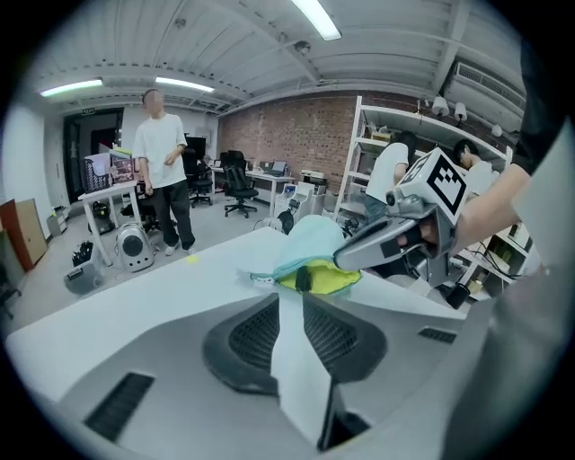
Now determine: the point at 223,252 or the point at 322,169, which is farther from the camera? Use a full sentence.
Between the point at 223,252 and the point at 322,169, the object deeper in the scene is the point at 322,169.
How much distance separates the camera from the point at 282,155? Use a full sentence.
Looking through the camera, the point at 282,155 is about 2.66m away.
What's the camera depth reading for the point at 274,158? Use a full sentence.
Looking through the camera, the point at 274,158 is about 2.79m away.
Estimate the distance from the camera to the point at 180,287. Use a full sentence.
By my estimate, the point at 180,287 is 0.16m from the camera.
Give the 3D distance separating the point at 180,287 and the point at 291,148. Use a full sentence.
The estimated distance from the point at 291,148 to the point at 180,287 is 2.91m.
